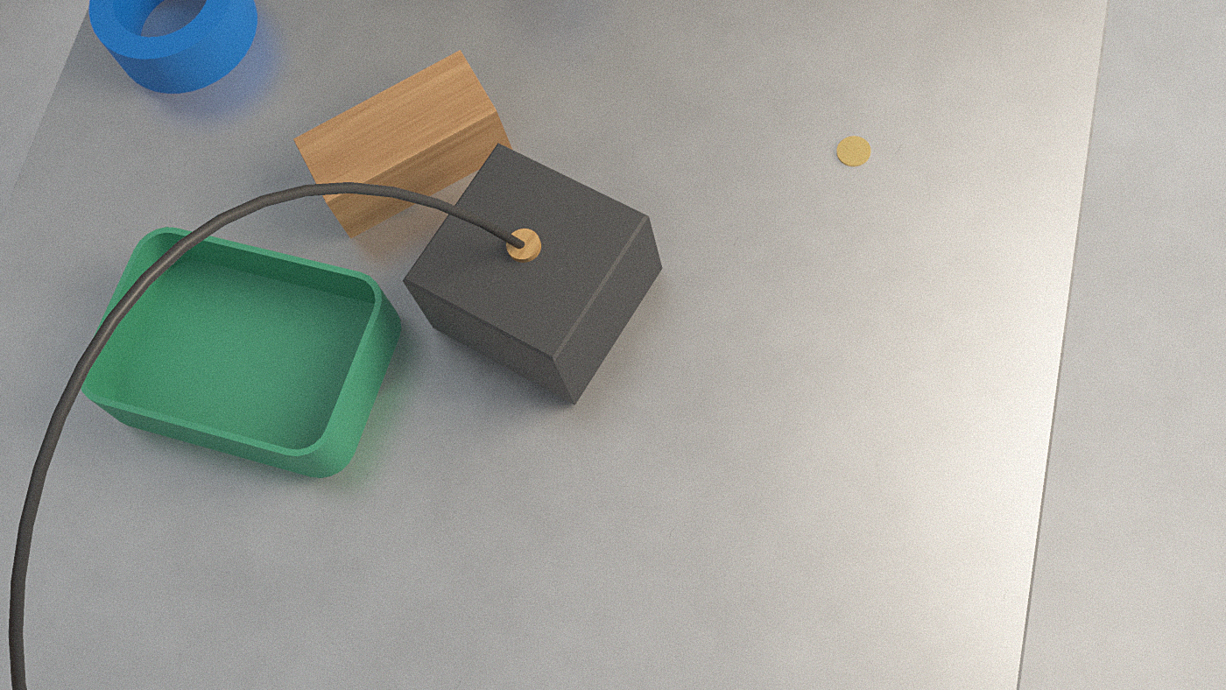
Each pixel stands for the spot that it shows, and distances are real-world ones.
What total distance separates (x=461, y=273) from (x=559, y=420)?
0.121m

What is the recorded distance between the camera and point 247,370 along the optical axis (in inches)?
40.59

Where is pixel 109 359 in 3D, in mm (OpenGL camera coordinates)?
(-348, -10, -1023)

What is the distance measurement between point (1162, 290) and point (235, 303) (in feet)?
3.718

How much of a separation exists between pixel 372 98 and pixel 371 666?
0.390 metres

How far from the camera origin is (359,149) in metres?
1.023

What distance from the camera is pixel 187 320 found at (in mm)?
1053

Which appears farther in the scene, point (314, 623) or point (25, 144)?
point (25, 144)

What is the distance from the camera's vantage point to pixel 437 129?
102.1 centimetres

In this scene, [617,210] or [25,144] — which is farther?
[25,144]

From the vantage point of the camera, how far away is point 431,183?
105.4cm

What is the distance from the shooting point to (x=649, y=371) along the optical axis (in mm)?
991

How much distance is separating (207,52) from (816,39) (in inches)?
17.74

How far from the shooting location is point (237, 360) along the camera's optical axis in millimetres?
1035

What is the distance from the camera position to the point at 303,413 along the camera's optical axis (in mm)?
1012

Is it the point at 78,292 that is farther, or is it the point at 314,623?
the point at 78,292

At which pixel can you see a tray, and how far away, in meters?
(248, 353), 1.036 meters

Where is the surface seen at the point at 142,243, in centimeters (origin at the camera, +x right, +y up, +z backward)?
(-32.7, 7.0, -102.9)
